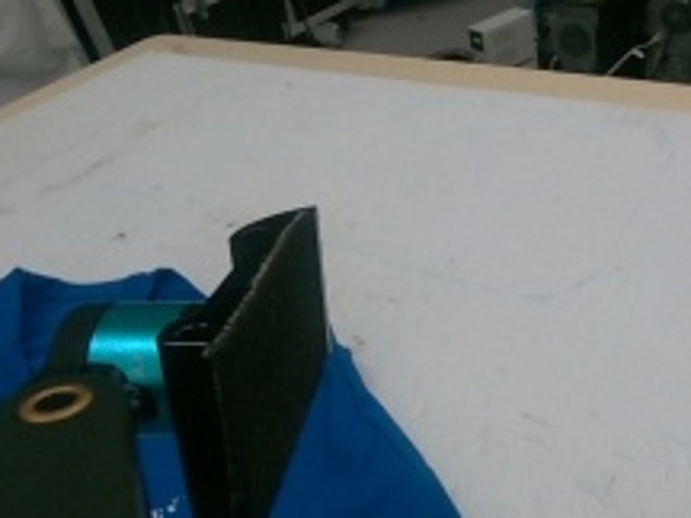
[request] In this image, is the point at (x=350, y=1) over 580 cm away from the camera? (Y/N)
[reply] N
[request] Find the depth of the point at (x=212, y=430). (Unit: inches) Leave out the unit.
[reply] 3.0
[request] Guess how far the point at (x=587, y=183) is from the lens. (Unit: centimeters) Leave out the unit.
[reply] 38.7
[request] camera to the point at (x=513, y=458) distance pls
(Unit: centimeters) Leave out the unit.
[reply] 25.7
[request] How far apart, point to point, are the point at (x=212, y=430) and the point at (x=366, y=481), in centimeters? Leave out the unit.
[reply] 19.5
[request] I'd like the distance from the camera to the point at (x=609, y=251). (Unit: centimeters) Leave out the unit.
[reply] 33.5
